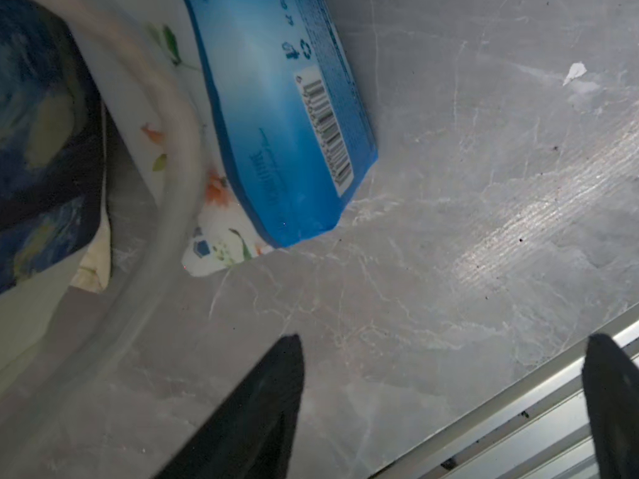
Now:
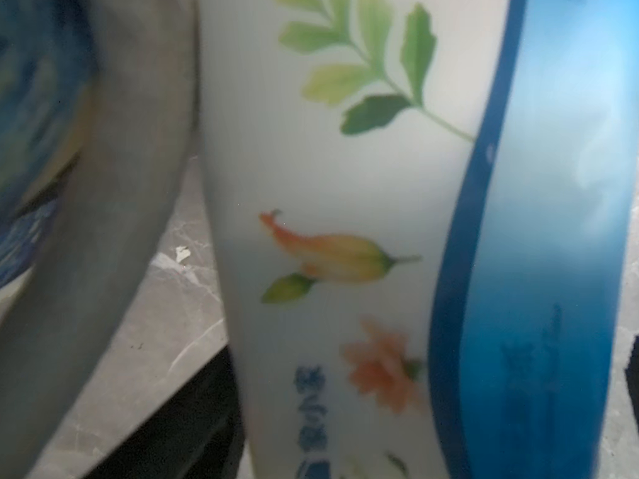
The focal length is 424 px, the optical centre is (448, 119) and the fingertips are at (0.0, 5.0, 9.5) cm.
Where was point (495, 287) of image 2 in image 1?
[236, 128]
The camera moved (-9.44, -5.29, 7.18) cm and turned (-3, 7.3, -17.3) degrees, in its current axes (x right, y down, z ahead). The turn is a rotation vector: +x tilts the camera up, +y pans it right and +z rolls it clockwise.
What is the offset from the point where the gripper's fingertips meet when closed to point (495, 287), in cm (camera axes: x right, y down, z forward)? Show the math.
Match in image 1: (236, 128)
Lens distortion: small
Corrected for the turn = (236, 128) rotated by (3, -7.3, 17.3) degrees = (174, 29)
Disparity in x = 174 - 495 = -321 px
Pixels from centre = 174 - 448 = -274 px
Depth = (focal length * move right - pixels from centre * move ahead) / disparity = (424 * (-9.44) - (-274) * 7.18) / (-321) = (-4002.56 - (-1967.32)) / (-321) = -2035.24 / (-321) = 6.3 cm
Right of the camera = (x - centre x) * depth / focal length = (495 - 448) * 6.3 / 424 = 0.7 cm
Down from the camera = (y - centre y) * depth / focal length = (287 - 119) * 6.3 / 424 = 2.5 cm
From the fingertips = (right, down, depth) - fingertips = (0.7, 2.5, 6.3) - (0.0, 5.0, 9.5) = (0.7, -2.5, -3.2) cm
Between the fingers? no
